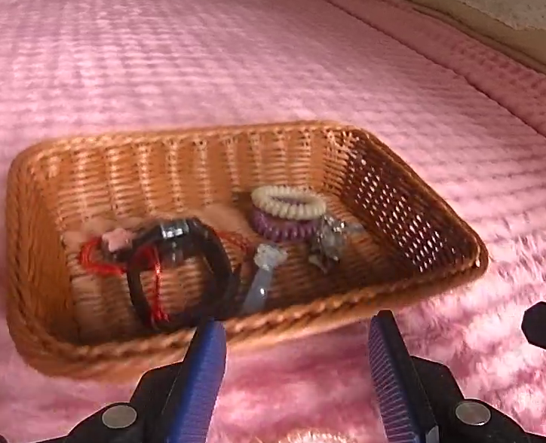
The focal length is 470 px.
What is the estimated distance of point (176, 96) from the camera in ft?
1.71

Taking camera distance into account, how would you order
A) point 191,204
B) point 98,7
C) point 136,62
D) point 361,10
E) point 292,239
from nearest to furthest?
point 292,239, point 191,204, point 136,62, point 98,7, point 361,10

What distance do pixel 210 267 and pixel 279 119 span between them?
0.905 ft

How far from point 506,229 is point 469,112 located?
0.33 m

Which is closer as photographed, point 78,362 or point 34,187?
point 78,362

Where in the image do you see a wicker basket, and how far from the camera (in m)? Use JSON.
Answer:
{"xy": [435, 212], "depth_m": 0.323}

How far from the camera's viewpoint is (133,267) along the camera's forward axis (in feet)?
0.81

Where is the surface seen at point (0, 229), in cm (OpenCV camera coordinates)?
(-20.1, 0.7, 30.0)

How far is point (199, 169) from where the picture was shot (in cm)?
35.2

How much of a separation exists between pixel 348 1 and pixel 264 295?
1.18 meters

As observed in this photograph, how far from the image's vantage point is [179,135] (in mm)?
336

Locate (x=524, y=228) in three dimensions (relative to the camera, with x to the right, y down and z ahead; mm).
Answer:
(263, 8, 437)

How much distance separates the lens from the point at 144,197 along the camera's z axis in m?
0.34

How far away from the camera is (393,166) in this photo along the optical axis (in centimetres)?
36.0

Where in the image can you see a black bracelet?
(216,258)

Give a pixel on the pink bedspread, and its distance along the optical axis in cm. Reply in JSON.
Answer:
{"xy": [148, 69], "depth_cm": 57.6}

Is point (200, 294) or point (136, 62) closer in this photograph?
point (200, 294)

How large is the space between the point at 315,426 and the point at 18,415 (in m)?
0.16

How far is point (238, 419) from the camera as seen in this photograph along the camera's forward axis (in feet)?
0.76

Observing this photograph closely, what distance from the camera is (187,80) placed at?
567mm
